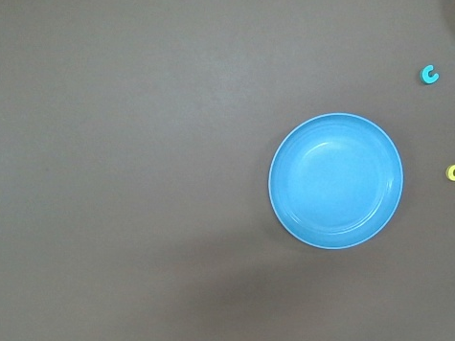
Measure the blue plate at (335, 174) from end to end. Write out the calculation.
Physical span ≈ 19.7 cm
Endpoints: (336, 113), (336, 248)
Span in pixels = 248 - 113 = 135 px
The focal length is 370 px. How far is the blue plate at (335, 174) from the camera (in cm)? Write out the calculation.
Distance from the camera = focal length · physical span / span in pixels = 370 · 19.7 / 135 = 54.0 cm
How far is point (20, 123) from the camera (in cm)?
51.0
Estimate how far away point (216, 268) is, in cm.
57.3
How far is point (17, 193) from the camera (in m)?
0.529
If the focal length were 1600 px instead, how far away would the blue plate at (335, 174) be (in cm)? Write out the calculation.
Distance from the camera = focal length · physical span / span in pixels = 1600 · 19.7 / 135 = 233.5 cm
